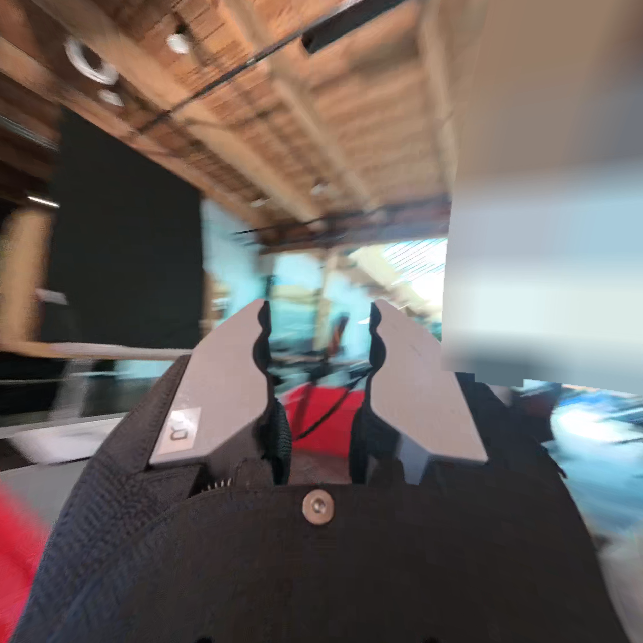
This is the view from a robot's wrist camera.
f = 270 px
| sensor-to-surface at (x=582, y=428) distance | 359 cm |
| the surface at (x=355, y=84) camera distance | 260 cm |
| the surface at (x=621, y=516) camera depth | 170 cm |
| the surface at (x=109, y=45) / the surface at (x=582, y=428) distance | 664 cm |
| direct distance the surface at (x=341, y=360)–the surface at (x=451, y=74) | 325 cm |
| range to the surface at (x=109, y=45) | 232 cm |
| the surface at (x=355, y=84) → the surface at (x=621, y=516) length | 394 cm |
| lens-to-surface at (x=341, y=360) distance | 390 cm |
